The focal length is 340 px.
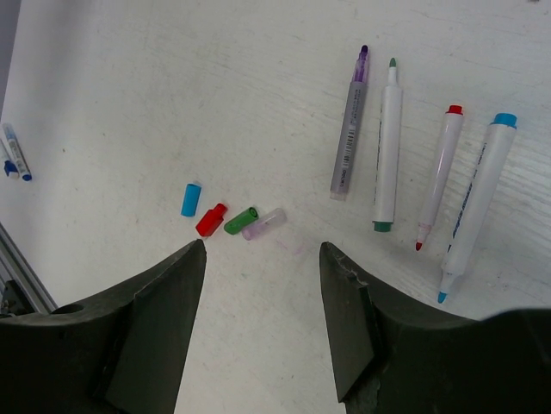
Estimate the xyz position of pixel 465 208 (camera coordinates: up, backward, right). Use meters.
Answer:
(0.002, -0.190, 0.108)

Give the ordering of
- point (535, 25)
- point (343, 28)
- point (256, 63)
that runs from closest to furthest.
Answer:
point (535, 25) < point (343, 28) < point (256, 63)

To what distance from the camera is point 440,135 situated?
202 millimetres

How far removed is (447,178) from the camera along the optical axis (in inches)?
7.97

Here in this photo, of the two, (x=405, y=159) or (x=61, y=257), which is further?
(x=61, y=257)

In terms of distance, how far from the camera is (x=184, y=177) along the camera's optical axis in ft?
1.098

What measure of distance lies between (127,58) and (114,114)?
0.067m

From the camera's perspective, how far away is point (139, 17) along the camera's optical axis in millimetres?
377

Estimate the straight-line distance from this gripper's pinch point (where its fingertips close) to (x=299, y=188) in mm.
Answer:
120

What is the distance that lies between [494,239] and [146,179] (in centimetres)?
32.4

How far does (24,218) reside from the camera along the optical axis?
55.5 centimetres

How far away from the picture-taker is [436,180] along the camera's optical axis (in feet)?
0.658

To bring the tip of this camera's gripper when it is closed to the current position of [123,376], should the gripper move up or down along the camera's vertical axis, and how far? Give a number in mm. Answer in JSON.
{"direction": "down", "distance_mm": 19}

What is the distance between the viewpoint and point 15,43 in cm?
57.4

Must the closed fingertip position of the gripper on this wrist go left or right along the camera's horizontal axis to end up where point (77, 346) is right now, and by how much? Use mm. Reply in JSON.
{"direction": "left", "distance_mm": 26}

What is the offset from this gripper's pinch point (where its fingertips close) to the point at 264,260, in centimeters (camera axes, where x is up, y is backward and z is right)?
(-2.3, -13.1, -0.3)

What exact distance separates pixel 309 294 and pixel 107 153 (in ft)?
1.022

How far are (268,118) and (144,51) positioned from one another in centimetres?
19.7

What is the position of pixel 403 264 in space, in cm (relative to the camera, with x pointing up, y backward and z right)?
(-3.4, -21.9, 8.3)

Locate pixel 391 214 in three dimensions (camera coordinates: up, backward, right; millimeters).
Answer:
(-1, -217, 74)

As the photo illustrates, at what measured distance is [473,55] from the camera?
7.72 inches

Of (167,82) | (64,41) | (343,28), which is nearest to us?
(343,28)

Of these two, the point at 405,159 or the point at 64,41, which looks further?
the point at 64,41

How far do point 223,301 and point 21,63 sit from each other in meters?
0.561

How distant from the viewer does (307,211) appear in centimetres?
25.8

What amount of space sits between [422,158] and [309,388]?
0.614 feet

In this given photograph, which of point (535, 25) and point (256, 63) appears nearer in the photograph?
point (535, 25)
